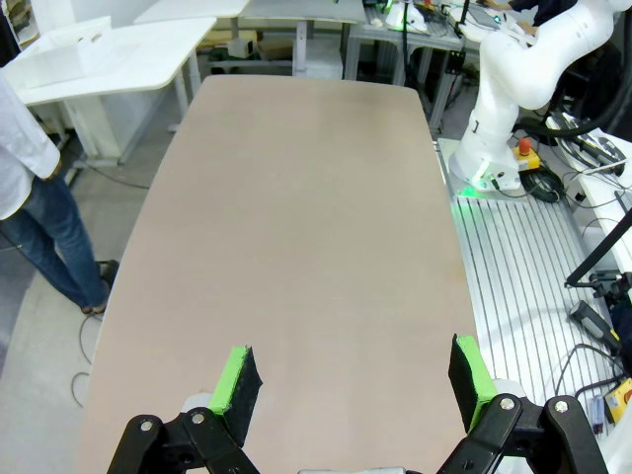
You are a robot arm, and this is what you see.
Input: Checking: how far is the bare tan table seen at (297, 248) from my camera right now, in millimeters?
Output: It's roughly 604 mm from the lens.
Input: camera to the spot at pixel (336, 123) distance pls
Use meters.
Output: It's roughly 0.816 m from the lens.
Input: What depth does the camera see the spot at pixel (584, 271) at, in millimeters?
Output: It's 585 mm away.
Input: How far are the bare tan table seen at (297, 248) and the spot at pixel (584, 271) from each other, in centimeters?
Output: Somewhere around 57.8 cm.
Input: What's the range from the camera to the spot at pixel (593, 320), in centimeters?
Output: I'd estimate 65.5 cm.
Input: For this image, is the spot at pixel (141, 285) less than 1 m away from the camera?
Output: yes
